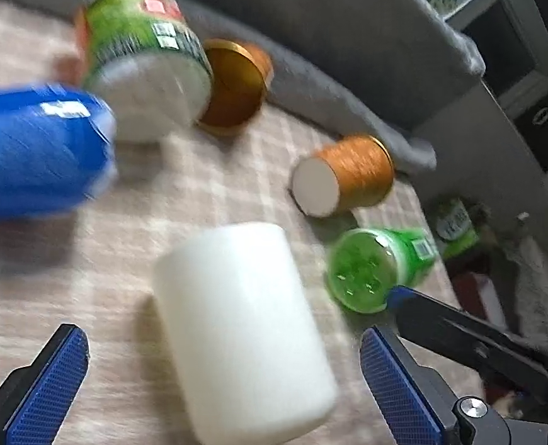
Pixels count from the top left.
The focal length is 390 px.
What's the camera depth reading for the cup near (242, 332)? Answer in centimeters.

14.5cm

Compared with the point at (528, 232), is the point at (118, 251) farther from the camera? Return a boolean.

false

Depth check: is the point at (518, 198) in front of the point at (16, 183) from the camera's point of view? Return a boolean.

false

Has the point at (203, 21) got more than 55cm of space between it and the camera? Return a boolean.

false

Can you tell me whether the point at (362, 202) or the point at (221, 236) is closer to the camera?

the point at (221, 236)

Could you work out the distance between the cup near (242, 332) and the point at (528, 232)? Answer in centimeters.

119.9cm

dist the point at (203, 21) to the point at (362, 202)? Answer in centimeters.

20.9cm

I want to know how far the point at (518, 198) is from the point at (221, 236). Answer in centimeters.

95.0cm

